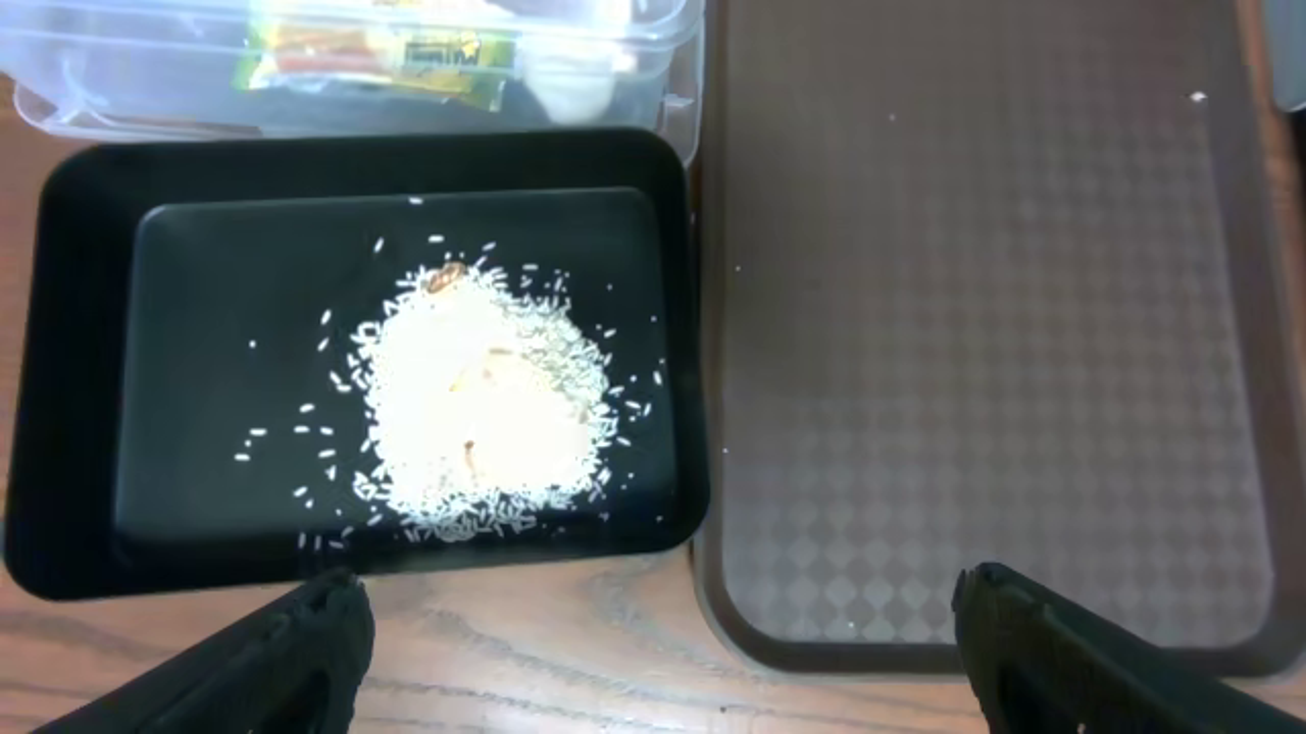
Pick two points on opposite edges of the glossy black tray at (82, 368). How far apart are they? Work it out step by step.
True span: about 27.1 cm
Opposite edges: (23, 376), (697, 336)
Span in pixels = sqrt((697 - 23)^2 + (376 - 336)^2) = 675 px
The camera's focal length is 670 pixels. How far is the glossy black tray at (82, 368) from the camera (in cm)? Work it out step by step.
Distance from the camera = focal length * true span / span in pixels = 670 * 27.1 / 675 = 26.9 cm
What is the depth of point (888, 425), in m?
0.321
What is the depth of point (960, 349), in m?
0.331
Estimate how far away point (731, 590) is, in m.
0.300
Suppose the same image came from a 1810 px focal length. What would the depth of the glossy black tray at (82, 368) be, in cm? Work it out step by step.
Distance from the camera = focal length * true span / span in pixels = 1810 * 27.1 / 675 = 72.7 cm
